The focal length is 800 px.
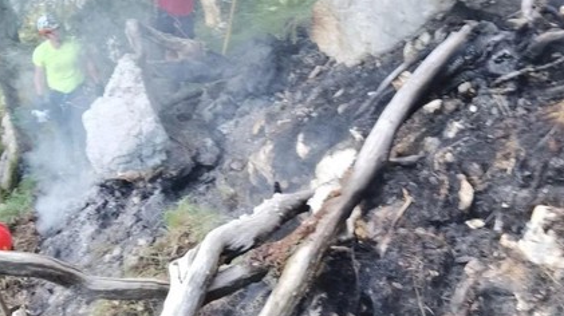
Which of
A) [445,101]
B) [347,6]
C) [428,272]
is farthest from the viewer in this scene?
[347,6]

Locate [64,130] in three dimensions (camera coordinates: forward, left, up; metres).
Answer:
(8.33, 2.28, 0.29)

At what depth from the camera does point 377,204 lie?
4.91 meters

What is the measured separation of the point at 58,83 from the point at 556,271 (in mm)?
5467

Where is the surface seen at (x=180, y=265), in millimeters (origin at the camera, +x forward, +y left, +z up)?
(4525, 580, -615)

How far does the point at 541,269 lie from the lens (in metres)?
4.16

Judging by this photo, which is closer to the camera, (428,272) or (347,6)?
(428,272)

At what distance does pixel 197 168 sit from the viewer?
6850mm

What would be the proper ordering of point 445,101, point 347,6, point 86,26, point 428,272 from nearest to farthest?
1. point 428,272
2. point 445,101
3. point 347,6
4. point 86,26

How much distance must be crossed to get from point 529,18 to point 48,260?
3430 mm

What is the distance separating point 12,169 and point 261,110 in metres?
3.60

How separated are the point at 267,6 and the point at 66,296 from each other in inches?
158

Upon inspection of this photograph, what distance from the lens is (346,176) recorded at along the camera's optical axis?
4921mm

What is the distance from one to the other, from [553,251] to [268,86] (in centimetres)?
360

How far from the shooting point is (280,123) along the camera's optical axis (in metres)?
6.48

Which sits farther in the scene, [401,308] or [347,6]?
[347,6]

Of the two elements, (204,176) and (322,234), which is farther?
(204,176)

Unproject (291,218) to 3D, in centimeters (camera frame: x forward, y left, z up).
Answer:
(508, -6, -39)

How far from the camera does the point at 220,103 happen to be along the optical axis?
734cm

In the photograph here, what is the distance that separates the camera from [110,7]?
8.14 m

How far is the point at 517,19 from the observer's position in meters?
5.50

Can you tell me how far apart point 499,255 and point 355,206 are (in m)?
0.91

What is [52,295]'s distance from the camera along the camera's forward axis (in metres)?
6.52
